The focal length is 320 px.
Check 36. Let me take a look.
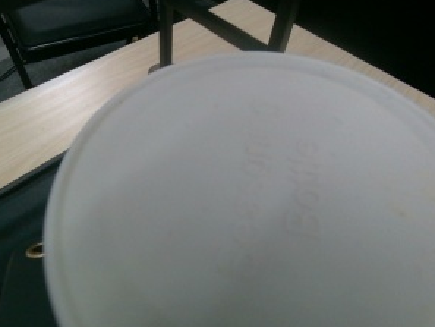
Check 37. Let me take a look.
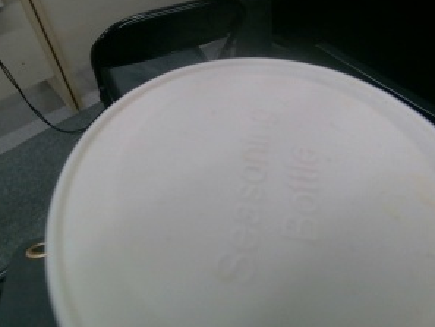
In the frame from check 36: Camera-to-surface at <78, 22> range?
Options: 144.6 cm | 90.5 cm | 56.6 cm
90.5 cm

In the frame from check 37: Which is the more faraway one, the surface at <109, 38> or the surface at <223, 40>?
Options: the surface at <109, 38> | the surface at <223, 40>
the surface at <223, 40>

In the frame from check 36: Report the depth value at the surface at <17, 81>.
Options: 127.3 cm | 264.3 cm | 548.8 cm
127.3 cm

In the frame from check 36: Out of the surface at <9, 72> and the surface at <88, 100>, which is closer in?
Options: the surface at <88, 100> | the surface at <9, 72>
the surface at <88, 100>

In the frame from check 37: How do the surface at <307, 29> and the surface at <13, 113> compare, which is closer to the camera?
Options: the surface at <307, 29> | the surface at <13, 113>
the surface at <307, 29>

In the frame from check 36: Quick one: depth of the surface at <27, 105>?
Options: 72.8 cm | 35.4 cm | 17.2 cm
35.4 cm

